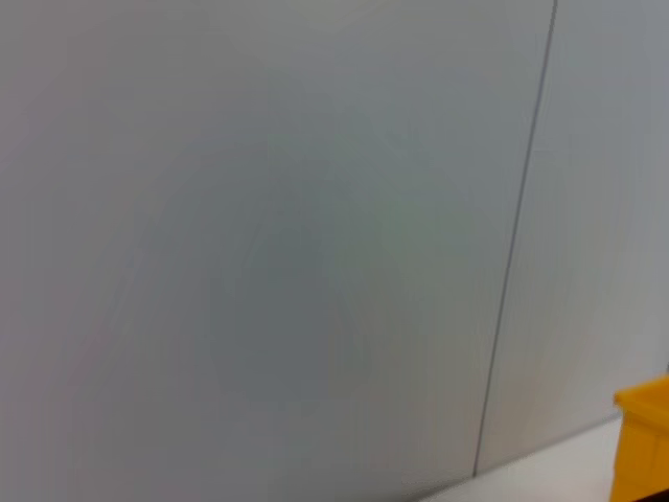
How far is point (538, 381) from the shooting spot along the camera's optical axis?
23.80 inches

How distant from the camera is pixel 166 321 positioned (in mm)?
343

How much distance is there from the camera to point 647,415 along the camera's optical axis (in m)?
0.442

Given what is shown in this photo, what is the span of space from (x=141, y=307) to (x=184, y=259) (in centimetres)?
3.3

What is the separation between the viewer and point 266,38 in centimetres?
33.7

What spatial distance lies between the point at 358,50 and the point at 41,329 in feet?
0.756

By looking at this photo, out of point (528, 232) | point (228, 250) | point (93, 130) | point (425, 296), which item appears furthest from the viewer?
point (528, 232)

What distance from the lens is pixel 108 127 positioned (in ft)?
0.981

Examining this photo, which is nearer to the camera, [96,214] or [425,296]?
[96,214]

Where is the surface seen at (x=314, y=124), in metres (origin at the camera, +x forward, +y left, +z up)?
(0.370, 0.008, 0.075)

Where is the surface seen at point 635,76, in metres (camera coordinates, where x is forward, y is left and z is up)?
(0.588, -0.281, 0.162)

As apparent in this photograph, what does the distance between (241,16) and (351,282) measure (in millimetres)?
179

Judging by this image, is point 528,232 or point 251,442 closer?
point 251,442

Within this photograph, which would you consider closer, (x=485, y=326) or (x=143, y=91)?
(x=143, y=91)

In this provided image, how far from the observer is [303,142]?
36.9 centimetres

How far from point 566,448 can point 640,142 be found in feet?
1.005

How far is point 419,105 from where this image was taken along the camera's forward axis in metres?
0.420

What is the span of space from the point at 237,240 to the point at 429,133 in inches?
6.27

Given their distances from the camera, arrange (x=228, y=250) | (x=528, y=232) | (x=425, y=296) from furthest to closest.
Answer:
(x=528, y=232) → (x=425, y=296) → (x=228, y=250)

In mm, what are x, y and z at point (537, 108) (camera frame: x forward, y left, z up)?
(504, -165, 115)

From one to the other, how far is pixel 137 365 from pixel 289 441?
0.417 ft

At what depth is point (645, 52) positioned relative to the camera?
0.590 metres

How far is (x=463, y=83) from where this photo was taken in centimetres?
44.2
